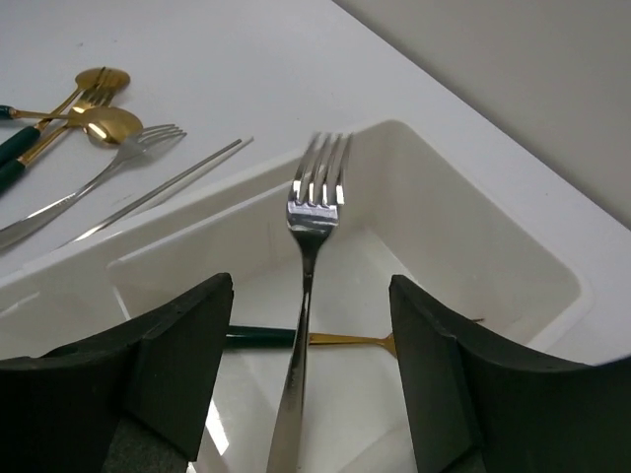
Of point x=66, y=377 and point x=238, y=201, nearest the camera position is point x=66, y=377.
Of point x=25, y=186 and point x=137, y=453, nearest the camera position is point x=137, y=453.
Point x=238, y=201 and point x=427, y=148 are 10.8 centimetres apart.
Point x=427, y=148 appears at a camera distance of 21.6 centimetres.
